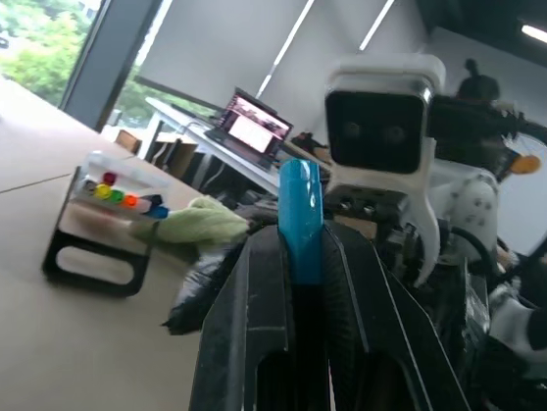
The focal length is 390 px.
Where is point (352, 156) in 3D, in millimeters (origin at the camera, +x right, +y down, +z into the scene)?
(35, -22, 174)

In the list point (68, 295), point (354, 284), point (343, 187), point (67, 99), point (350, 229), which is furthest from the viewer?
point (67, 99)

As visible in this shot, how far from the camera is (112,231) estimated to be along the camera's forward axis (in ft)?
1.261

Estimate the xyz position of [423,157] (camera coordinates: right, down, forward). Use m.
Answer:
(0.062, -0.020, 0.162)

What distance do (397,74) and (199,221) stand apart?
282mm

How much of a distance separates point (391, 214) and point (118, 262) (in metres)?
0.248

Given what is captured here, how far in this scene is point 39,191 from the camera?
38.0cm

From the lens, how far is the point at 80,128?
623 mm

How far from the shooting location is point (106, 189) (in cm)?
28.6

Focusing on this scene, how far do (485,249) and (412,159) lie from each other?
0.112 metres

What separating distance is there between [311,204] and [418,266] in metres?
0.098

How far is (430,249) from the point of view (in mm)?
173

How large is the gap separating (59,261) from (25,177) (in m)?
0.158

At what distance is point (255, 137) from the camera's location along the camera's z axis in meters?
1.469

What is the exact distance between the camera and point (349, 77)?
0.154m

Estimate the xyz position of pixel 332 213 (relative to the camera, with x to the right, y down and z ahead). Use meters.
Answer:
(0.027, 0.004, 0.177)

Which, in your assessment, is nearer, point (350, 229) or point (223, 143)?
point (350, 229)

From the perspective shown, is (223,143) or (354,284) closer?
(354,284)

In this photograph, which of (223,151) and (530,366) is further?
(223,151)

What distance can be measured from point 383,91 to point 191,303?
10.2 centimetres

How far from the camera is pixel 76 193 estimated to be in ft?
0.946

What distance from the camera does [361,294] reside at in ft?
0.216

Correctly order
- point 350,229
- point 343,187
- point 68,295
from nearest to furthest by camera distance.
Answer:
point 350,229 < point 343,187 < point 68,295
